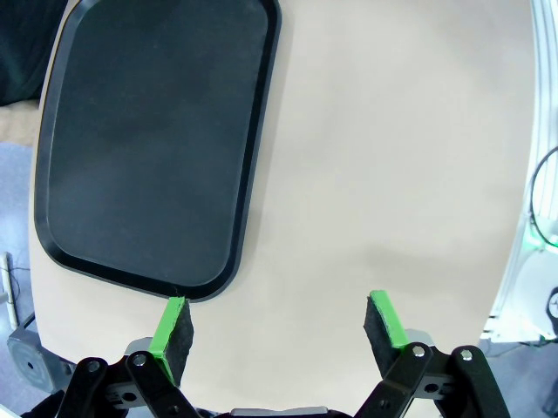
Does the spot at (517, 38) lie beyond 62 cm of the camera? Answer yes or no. No
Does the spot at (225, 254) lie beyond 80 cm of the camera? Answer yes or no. No
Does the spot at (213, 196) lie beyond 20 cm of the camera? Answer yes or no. Yes
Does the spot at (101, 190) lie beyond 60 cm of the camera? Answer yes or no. No
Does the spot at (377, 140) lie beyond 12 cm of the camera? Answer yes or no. Yes
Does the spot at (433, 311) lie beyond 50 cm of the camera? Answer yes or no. No
